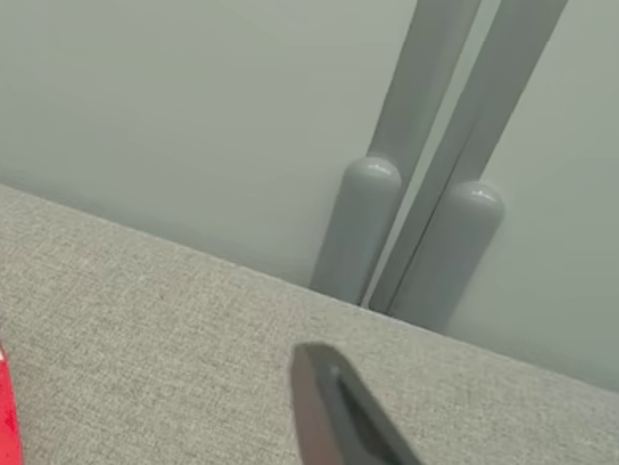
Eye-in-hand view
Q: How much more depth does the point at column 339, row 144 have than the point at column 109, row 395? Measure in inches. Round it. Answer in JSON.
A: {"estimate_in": 14}
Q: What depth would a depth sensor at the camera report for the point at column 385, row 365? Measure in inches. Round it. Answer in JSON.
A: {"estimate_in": 11}
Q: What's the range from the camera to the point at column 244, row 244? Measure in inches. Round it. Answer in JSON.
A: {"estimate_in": 26}
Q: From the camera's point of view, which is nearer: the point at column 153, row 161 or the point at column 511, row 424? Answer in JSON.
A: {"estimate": "point at column 511, row 424"}
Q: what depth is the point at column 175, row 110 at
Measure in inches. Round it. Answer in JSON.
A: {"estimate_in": 23}
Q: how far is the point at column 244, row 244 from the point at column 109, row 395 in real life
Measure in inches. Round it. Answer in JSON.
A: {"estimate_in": 17}
